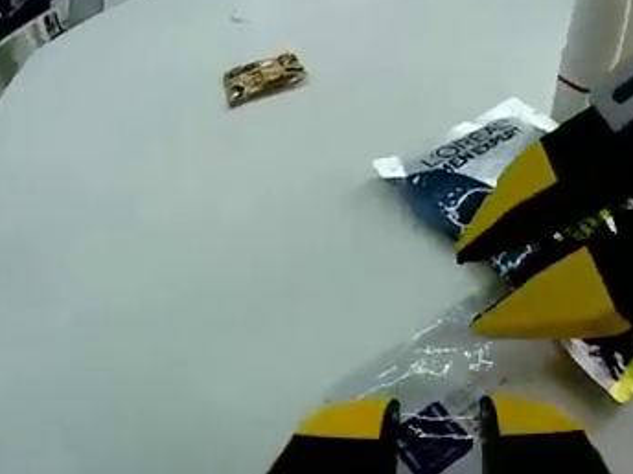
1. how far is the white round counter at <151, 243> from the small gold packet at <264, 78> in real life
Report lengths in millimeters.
Looks like 161 mm.
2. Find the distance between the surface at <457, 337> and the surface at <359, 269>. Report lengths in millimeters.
Around 50 mm.
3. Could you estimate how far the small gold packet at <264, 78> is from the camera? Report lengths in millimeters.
Approximately 286 mm.
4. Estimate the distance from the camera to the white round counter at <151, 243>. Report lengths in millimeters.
It's about 195 mm away.
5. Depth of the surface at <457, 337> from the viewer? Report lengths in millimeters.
About 134 mm from the camera.
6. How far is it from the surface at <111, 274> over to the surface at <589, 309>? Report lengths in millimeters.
About 209 mm apart.
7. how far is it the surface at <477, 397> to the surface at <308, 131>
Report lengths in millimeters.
176 mm or so.
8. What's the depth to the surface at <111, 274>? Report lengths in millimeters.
That's 187 mm.
